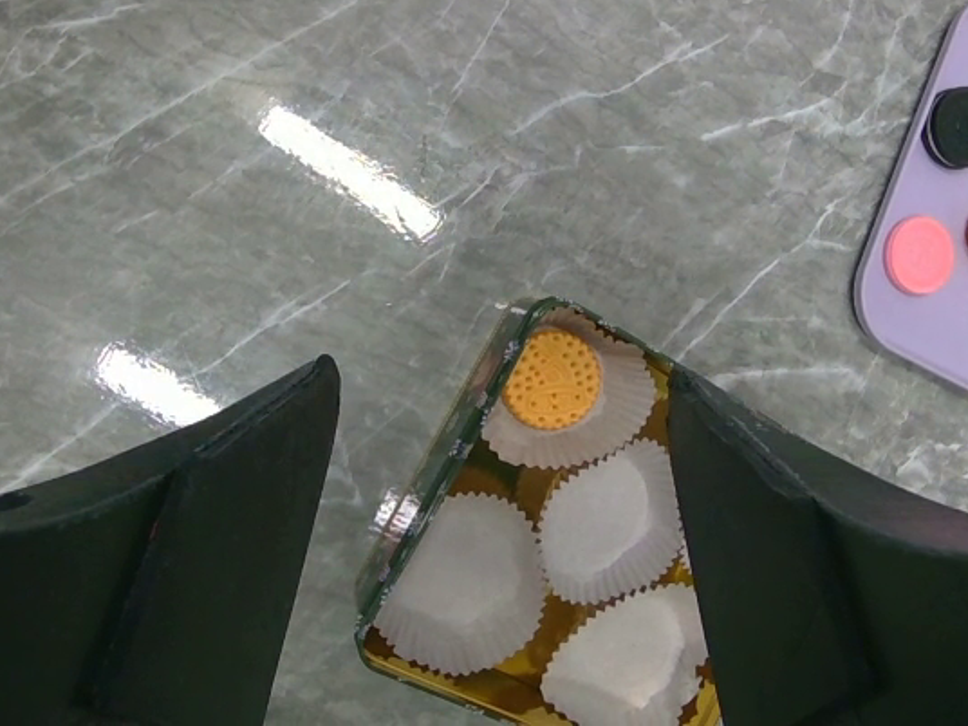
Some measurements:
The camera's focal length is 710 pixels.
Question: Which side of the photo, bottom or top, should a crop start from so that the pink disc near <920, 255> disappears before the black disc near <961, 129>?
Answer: bottom

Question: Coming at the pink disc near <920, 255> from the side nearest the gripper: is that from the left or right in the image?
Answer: left

